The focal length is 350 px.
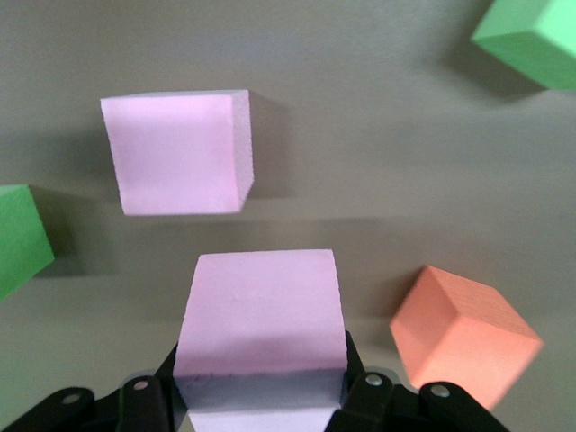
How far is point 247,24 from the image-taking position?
7.83 inches

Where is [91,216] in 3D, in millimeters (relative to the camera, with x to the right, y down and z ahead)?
(-142, -1, 247)

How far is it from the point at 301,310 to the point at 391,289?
5.89 inches

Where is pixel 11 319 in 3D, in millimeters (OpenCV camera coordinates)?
(-229, 84, 283)

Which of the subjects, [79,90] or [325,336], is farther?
[79,90]

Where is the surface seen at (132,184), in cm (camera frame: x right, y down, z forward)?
(-7.9, -1.6, 17.3)

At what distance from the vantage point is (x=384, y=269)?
0.851ft

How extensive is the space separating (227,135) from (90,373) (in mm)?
270

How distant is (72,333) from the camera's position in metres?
0.288

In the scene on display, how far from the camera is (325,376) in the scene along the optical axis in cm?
11.9

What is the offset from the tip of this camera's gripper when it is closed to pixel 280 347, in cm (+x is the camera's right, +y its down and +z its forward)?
(0.7, -1.3, -4.0)

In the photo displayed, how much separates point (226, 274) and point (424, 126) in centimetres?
15.5

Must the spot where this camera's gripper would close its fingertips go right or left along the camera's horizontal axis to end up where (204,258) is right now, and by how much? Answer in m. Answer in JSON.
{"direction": "left", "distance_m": 0.030}

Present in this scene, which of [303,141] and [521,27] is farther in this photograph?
[303,141]

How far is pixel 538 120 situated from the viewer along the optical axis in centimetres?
21.6

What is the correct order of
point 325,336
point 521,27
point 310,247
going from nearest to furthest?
point 325,336
point 521,27
point 310,247

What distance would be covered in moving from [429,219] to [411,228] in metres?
0.014

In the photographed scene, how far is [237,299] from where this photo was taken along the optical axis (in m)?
0.142

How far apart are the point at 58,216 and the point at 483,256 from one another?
31.1cm

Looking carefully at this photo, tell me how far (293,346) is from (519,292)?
227mm

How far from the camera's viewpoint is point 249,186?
0.712 ft

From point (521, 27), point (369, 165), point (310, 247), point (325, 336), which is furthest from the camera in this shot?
point (310, 247)

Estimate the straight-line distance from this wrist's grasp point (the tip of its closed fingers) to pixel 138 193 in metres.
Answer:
0.098

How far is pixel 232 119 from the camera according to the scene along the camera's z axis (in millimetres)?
161

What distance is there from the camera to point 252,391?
12.2cm

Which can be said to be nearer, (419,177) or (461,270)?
(419,177)

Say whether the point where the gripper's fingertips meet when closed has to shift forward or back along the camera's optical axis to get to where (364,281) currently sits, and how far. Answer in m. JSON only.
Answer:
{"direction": "forward", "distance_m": 0.100}
